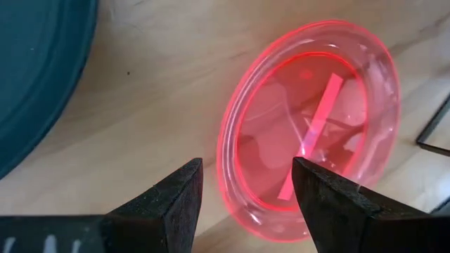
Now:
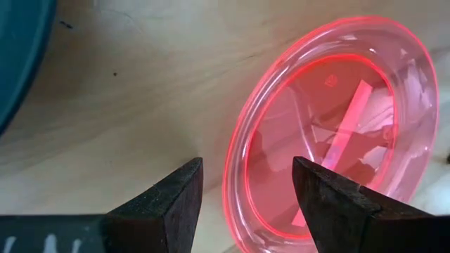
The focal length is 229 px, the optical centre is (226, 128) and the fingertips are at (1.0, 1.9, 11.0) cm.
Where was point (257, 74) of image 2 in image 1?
[240, 72]
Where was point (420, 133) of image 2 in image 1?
[387, 119]
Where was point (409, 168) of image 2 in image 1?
[378, 147]
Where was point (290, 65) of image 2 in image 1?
[268, 63]
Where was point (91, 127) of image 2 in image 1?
[111, 115]
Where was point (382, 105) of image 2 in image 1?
[353, 94]
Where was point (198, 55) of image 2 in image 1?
[191, 57]
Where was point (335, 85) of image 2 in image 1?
[309, 78]
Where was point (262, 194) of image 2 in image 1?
[251, 171]
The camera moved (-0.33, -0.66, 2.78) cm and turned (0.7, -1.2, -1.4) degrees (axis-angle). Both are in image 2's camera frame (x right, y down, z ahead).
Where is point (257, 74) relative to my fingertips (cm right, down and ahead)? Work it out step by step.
Same point in image 1: (240, 72)
Lens distortion: small
Without the rotation = (240, 72) rotated by (-0.7, 1.2, 1.4) degrees = (246, 75)
Shift in x = 246 - 257 = -11 px
Pixels from centre = 246 - 226 = 20 px
Depth = (focal length × move right - pixels from centre × move ahead) / shift = (229 × (-0.33) - 20 × 2.78) / (-11) = (-75.57 - 55.6) / (-11) = -131.17 / (-11) = 11.9 cm
Right of the camera = (x - centre x) × depth / focal length = (257 - 226) × 11.9 / 229 = 1.6 cm
Down from the camera = (y - centre y) × depth / focal length = (74 - 128) × 11.9 / 229 = -2.8 cm
Offset = (right, down, depth) - fingertips = (1.6, -2.8, 11.9) - (1.0, 1.9, 11.0) = (0.6, -4.7, 0.9) cm
Between the fingers? no
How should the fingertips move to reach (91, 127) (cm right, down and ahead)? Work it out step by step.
Same point in image 1: (111, 115)
Lens distortion: small
Without the rotation = (111, 115) rotated by (-0.7, 1.2, 1.4) degrees = (117, 115)
Shift in x = 117 - 91 = 26 px
Pixels from centre = 117 - 226 = -109 px
Depth = (focal length × move right - pixels from centre × move ahead) / shift = (229 × (-0.33) - (-109) × 2.78) / 26 = (-75.57 - (-303.02)) / 26 = 227.45 / 26 = 8.7 cm
Right of the camera = (x - centre x) × depth / focal length = (91 - 226) × 8.7 / 229 = -5.1 cm
Down from the camera = (y - centre y) × depth / focal length = (127 - 128) × 8.7 / 229 = 0.0 cm
Offset = (right, down, depth) - fingertips = (-5.1, 0.0, 8.7) - (1.0, 1.9, 11.0) = (-6.1, -1.9, -2.3) cm
Between the fingers? no
